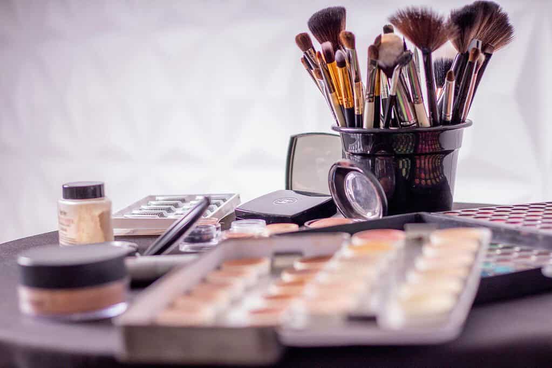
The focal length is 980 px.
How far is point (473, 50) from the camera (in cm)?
84.1
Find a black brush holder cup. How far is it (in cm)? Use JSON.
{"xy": [408, 164], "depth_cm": 85.3}
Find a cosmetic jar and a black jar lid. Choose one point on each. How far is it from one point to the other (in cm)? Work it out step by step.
Cosmetic jar: at (73, 281), depth ≈ 62.8 cm
Black jar lid: at (71, 266), depth ≈ 62.5 cm
Offset in the image plane ≈ 1.0 cm
Depth offset = 62.8 − 62.5 = 0.3 cm
Straight-line distance = √(offset in the image plane² + depth offset²) = √(1.0² + 0.3²) = 1.0 cm
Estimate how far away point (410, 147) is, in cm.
84.6
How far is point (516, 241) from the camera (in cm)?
72.7
